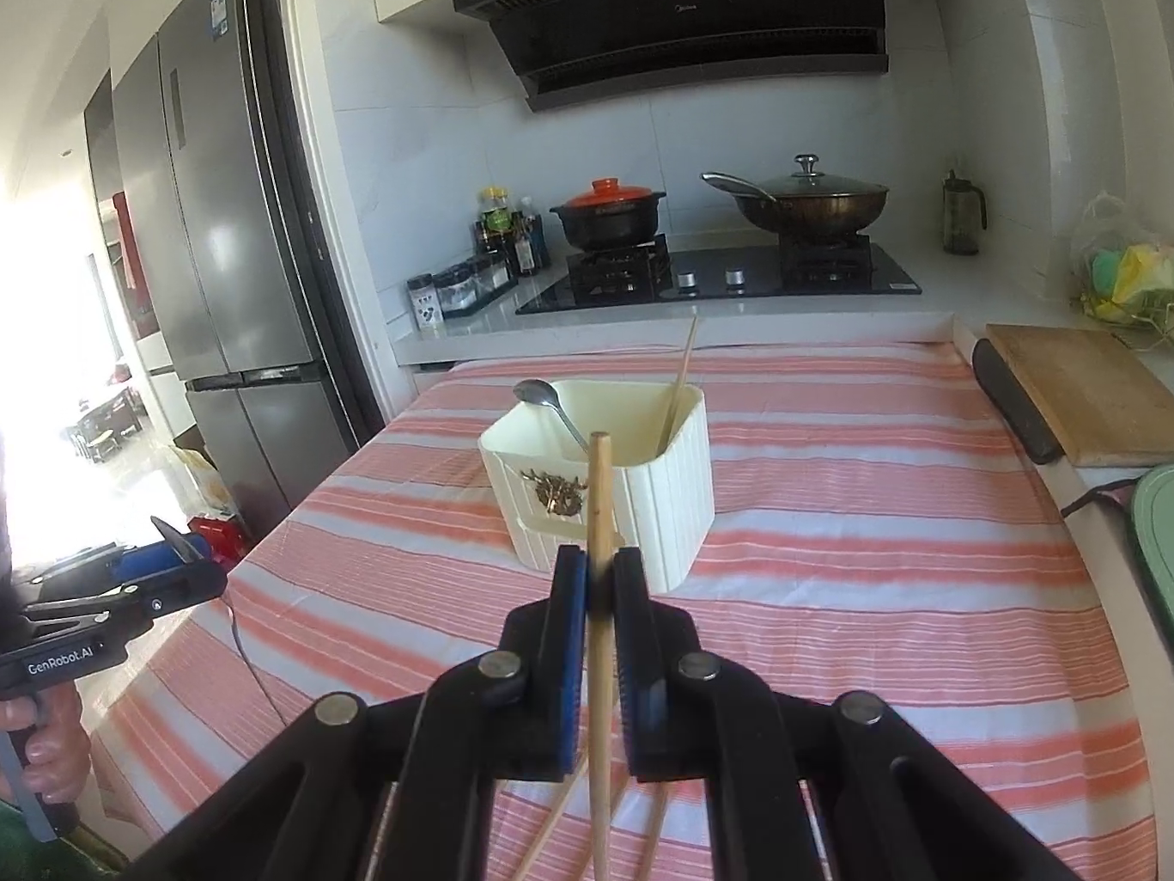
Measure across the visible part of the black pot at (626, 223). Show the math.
Physical span ≈ 19.8 cm
Edge pixels: (563, 230), (657, 217)
Span in pixels = sqrt((657 - 563)^2 + (230 - 217)^2) = 95 px
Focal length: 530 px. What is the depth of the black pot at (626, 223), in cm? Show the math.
Distance from the camera = focal length * physical span / span in pixels = 530 * 19.8 / 95 = 110.5 cm
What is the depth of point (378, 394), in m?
1.01
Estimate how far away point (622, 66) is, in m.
1.04
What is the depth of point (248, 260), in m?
0.97
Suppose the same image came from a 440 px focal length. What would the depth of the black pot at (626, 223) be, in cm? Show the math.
Distance from the camera = focal length * physical span / span in pixels = 440 * 19.8 / 95 = 91.7 cm
